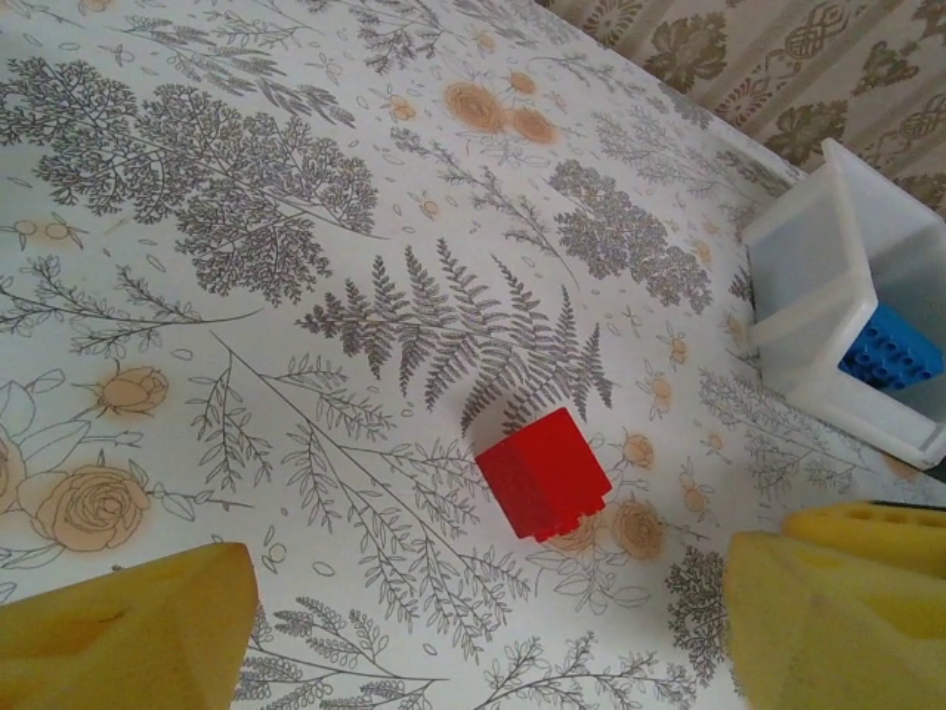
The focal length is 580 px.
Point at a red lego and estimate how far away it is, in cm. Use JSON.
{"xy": [547, 479], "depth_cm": 21.9}
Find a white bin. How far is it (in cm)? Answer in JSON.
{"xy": [846, 243], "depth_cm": 32.7}
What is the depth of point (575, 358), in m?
0.296
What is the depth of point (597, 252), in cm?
34.2
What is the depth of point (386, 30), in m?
0.342
